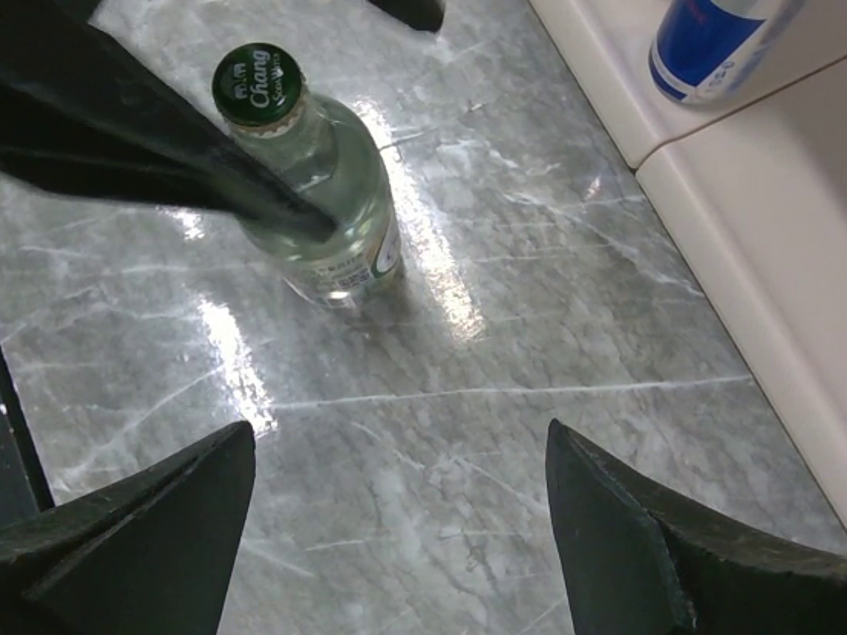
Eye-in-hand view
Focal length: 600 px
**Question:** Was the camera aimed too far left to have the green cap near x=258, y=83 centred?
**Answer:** no

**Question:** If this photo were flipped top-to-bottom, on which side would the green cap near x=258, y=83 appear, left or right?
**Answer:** left

